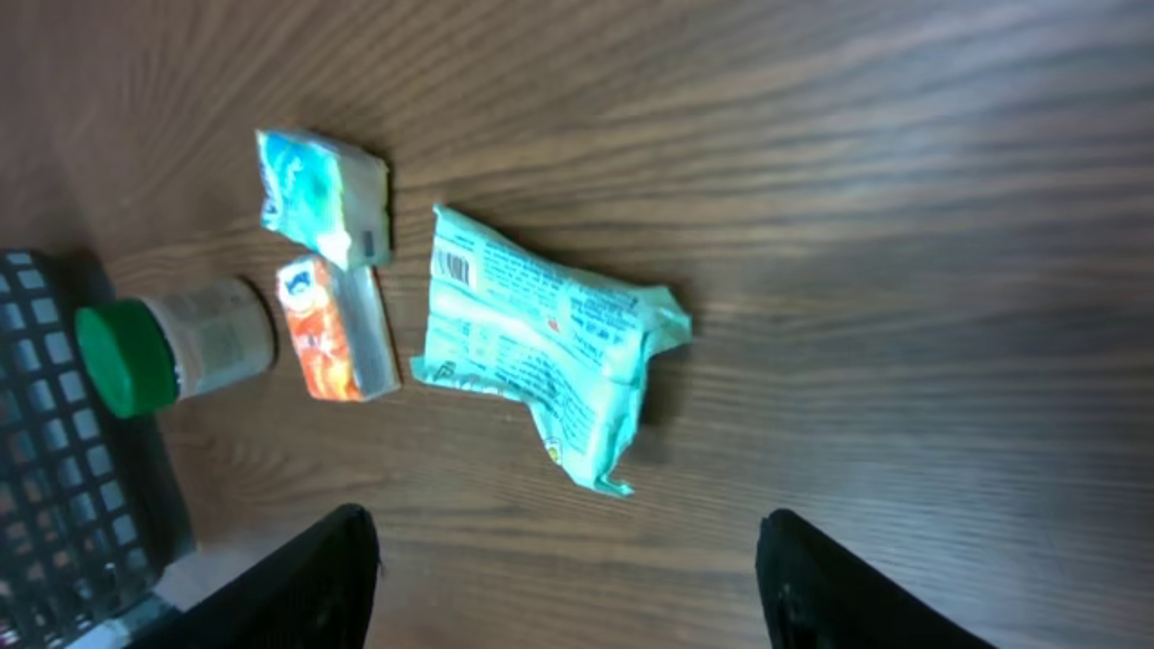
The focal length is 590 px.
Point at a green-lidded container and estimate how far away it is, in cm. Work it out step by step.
Location: (183, 343)
Edges: (165, 295), (188, 397)
Span in pixels = √((188 - 165)² + (397 - 295)²) = 105 px
True span ≈ 6.0 cm
Distance from the camera = focal length · true span / span in pixels = 590 · 6.0 / 105 = 33.7 cm
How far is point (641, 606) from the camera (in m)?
0.250
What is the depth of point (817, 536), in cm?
7.9
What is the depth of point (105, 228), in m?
0.512
